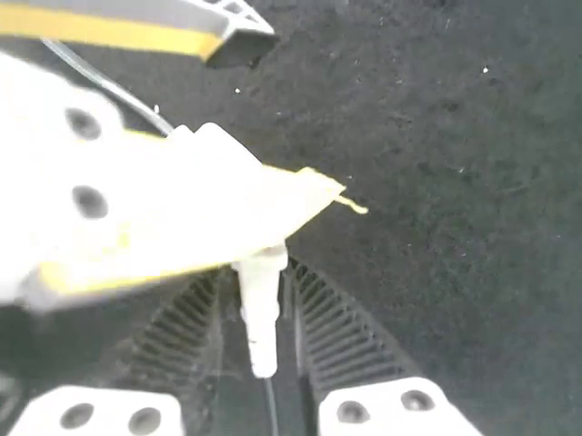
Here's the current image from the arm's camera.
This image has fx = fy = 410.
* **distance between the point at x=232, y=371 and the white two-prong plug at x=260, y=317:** 69 millimeters
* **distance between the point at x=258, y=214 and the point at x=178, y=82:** 109 millimeters
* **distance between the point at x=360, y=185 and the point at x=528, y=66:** 95 millimeters
